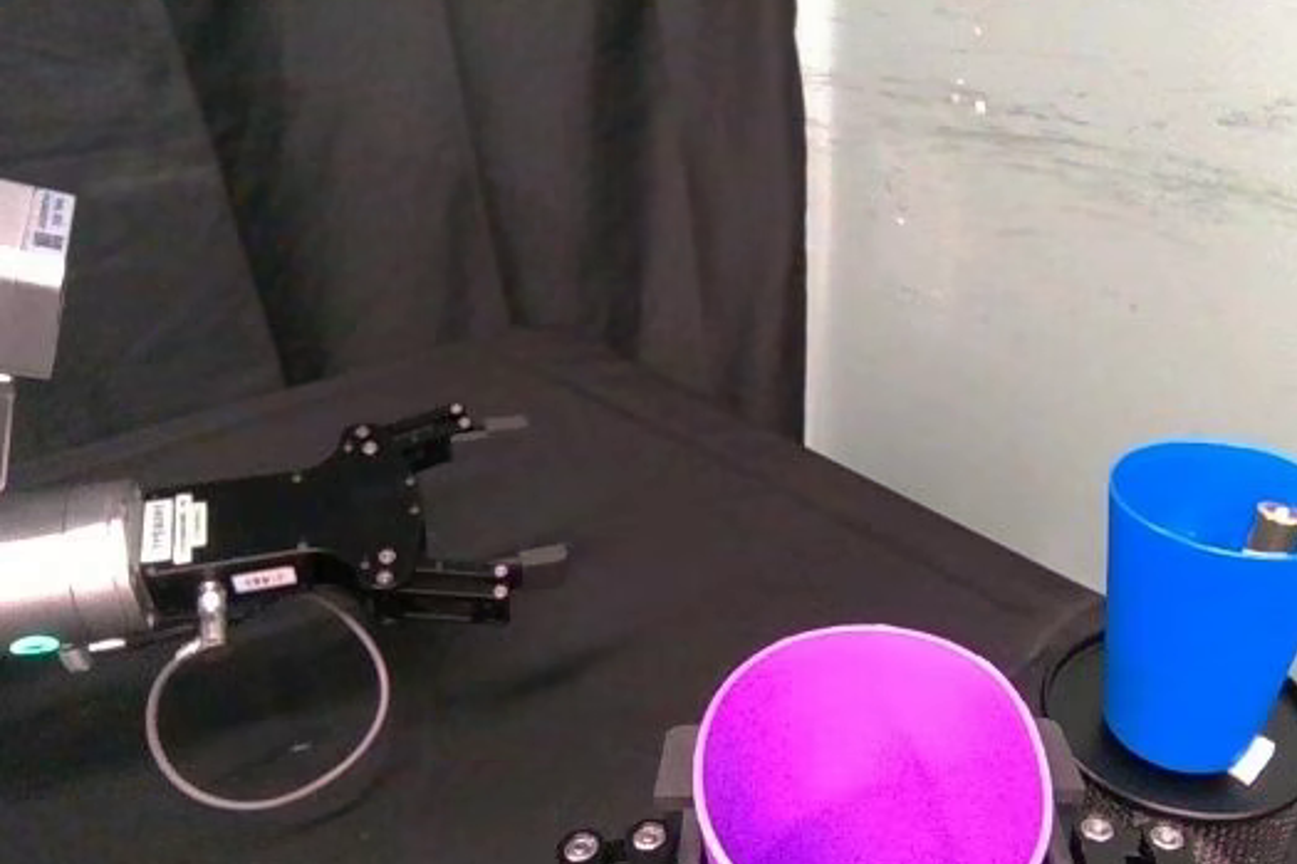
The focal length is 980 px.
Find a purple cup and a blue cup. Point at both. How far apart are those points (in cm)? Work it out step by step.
Purple cup: pixel (872, 776), depth ≈ 17.4 cm
Blue cup: pixel (1206, 617), depth ≈ 24.8 cm
Gap across the image ≈ 9.3 cm
Depth gap = 24.8 - 17.4 = 7.4 cm
Straight-line distance = √(gap across the image² + depth gap²) = √(9.3² + 7.4²) = 11.9 cm
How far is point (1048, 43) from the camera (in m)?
0.763
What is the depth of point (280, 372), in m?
0.777
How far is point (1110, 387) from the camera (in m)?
0.829
